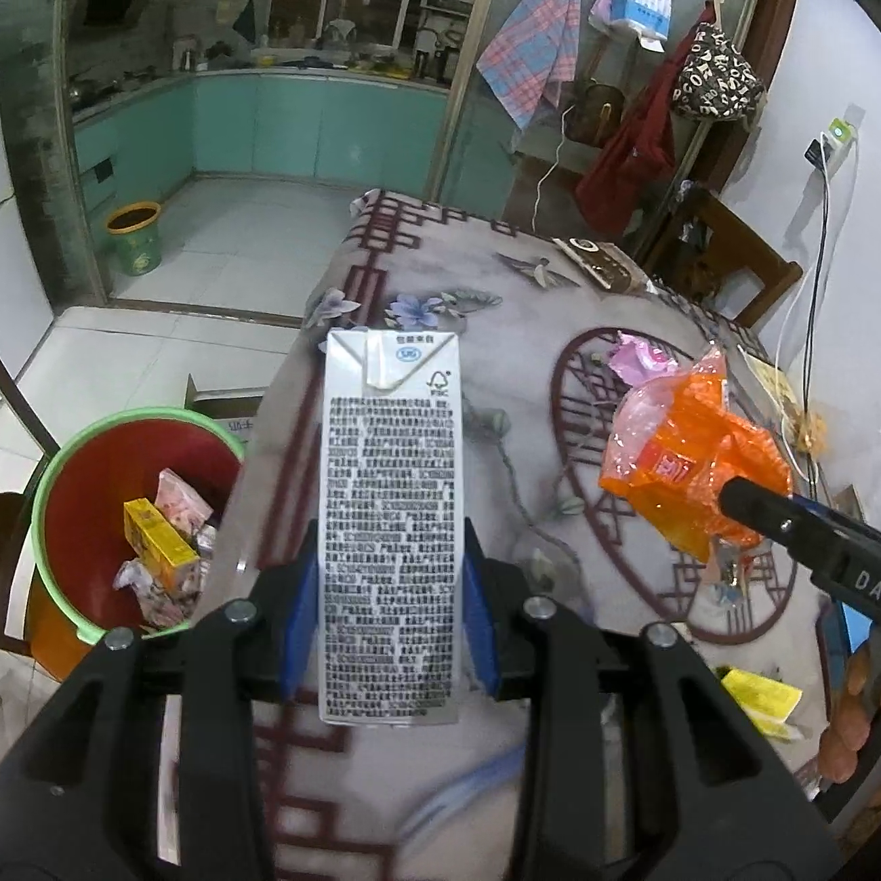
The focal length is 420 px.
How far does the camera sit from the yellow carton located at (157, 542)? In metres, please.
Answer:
0.403
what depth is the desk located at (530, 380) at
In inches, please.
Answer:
15.7
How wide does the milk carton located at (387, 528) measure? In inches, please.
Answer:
1.4
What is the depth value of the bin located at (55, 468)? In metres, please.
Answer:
0.315
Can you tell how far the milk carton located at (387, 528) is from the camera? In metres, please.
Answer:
0.101
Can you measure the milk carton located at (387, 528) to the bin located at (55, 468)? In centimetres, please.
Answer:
39.8
